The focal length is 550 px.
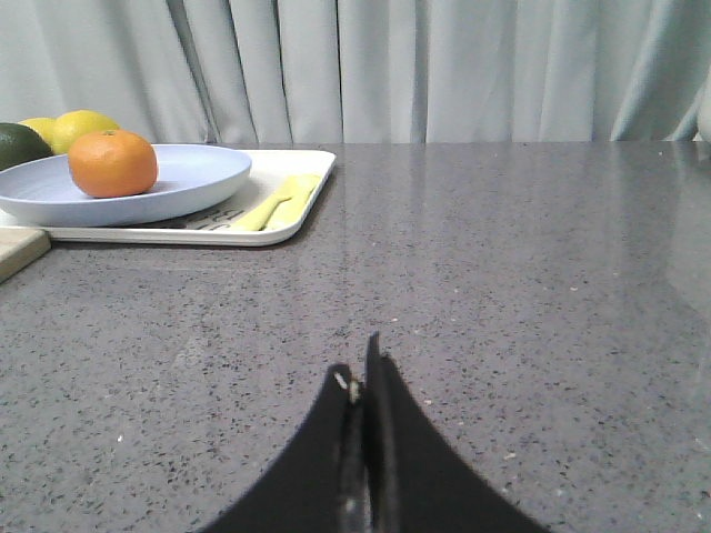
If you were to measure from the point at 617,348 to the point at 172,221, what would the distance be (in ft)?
1.156

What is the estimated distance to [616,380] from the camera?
10.34 inches

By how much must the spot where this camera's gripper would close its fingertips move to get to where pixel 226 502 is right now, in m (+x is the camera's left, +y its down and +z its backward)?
(0.050, 0.060, -0.087)

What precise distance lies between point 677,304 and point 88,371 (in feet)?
1.088

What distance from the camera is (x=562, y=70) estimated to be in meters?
0.679

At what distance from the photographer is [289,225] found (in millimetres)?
421

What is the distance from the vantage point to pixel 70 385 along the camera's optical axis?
0.270 meters

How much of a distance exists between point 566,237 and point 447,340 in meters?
0.181

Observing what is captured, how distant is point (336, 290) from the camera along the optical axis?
35.3 centimetres

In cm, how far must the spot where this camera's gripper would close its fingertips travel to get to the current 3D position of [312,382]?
15.4

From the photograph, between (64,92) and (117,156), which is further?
(64,92)

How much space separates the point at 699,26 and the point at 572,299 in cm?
51.7

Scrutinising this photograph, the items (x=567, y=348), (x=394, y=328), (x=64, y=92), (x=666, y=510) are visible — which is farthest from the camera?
(x=64, y=92)

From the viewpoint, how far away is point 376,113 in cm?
74.2

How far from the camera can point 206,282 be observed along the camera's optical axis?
36.9 centimetres

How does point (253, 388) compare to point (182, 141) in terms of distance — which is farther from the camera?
point (182, 141)

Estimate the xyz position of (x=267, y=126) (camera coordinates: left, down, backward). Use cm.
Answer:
(11.8, -17.7, -76.1)

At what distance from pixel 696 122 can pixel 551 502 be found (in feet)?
2.198

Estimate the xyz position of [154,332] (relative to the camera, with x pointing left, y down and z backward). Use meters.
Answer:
(0.112, 0.045, -0.313)

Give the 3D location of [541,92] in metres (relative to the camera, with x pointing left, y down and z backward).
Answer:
(-0.240, -0.204, -0.698)

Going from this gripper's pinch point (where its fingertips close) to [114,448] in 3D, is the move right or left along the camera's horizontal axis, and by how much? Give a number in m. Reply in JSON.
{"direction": "left", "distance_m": 0.102}

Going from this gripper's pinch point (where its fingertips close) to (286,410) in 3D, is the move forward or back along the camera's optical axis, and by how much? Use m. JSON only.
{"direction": "forward", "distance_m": 0.132}

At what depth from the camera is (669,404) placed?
0.246 metres

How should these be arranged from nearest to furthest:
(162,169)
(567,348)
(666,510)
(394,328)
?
(666,510) → (567,348) → (394,328) → (162,169)

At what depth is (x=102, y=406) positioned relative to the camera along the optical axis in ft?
0.837

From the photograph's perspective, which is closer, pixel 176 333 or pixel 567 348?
pixel 567 348

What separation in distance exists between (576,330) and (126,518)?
23.6 centimetres
